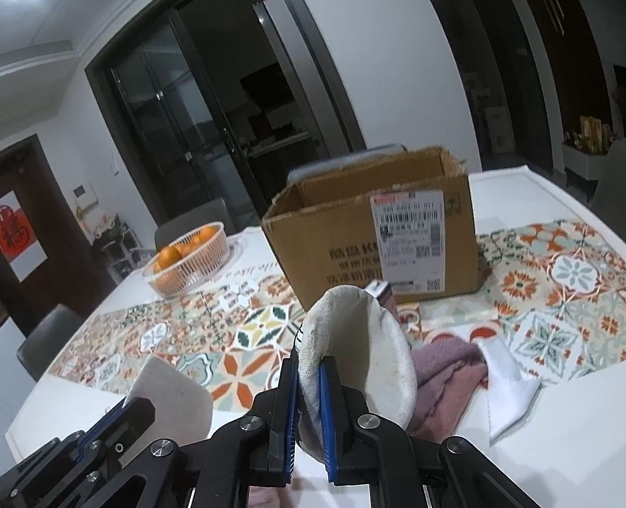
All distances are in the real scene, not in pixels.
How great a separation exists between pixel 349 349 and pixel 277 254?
0.714 feet

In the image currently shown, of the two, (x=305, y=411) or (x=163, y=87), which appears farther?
(x=163, y=87)

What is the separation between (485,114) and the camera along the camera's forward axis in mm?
2646

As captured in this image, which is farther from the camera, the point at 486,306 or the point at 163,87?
the point at 163,87

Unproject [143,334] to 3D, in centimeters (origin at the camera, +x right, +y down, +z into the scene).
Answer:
(-37.0, 16.5, 54.2)

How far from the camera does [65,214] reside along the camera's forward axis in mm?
1674

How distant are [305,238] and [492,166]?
309.1 cm

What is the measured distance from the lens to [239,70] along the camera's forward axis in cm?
310.7

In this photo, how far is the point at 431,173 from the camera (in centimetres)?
38.2

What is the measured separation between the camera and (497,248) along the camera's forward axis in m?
0.368

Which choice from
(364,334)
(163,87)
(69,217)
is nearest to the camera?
(364,334)

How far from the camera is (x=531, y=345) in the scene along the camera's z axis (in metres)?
0.220

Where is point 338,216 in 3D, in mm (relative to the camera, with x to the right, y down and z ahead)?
(27, -39, 300)

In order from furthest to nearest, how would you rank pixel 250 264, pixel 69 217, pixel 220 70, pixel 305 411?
pixel 220 70, pixel 69 217, pixel 250 264, pixel 305 411

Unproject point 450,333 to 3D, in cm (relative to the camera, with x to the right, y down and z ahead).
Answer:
(14.8, 8.1, 27.9)

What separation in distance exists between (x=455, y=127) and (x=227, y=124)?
1.266 m

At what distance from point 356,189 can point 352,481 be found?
401 millimetres

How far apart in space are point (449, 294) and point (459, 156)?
4.249 ft

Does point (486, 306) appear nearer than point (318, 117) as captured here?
Yes

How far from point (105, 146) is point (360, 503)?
242.4 cm

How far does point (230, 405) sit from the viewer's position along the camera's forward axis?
298mm

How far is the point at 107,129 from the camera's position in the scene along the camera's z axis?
1.592 metres

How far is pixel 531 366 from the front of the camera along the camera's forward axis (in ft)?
0.663
